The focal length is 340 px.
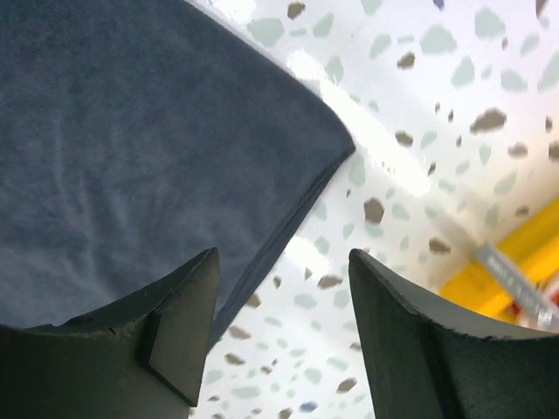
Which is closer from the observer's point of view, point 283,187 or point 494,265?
point 494,265

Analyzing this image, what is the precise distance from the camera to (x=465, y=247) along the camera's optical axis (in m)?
0.274

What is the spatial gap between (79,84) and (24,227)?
0.129 metres

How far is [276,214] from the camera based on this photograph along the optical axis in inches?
10.66

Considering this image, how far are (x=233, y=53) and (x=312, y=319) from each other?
222 millimetres

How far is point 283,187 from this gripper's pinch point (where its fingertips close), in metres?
0.120

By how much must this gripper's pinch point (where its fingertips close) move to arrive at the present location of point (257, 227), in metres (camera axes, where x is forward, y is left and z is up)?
(0.126, 0.022, 0.008)

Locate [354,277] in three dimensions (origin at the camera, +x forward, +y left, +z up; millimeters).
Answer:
(137, -27, -25)

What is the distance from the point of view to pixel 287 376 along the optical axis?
324 millimetres

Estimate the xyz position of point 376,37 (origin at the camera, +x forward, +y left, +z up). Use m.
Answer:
(0.228, -0.060, 0.118)

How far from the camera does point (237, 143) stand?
0.254 m

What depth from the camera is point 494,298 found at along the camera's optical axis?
0.220 m

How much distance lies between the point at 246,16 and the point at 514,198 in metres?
0.236

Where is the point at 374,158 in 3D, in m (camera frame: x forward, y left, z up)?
(0.254, -0.065, 0.042)

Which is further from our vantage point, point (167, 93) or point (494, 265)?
point (167, 93)

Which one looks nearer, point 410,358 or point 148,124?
point 410,358

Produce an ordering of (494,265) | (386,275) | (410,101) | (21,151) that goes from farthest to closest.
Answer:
(21,151)
(410,101)
(494,265)
(386,275)

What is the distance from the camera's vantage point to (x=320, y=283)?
0.953 ft

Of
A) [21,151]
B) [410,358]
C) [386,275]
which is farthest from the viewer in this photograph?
[21,151]

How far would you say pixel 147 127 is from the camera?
25.2cm

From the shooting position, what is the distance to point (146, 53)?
0.236 m

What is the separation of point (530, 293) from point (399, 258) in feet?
0.310

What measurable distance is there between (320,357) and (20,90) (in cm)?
32.3

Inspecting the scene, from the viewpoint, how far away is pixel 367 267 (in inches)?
4.60

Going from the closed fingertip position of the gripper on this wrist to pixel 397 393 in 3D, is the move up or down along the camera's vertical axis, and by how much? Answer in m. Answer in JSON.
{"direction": "down", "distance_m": 0.026}

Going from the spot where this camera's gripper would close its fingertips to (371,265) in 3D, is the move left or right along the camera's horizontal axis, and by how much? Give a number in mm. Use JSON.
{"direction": "right", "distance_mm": 31}

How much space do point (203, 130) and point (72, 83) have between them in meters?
0.099
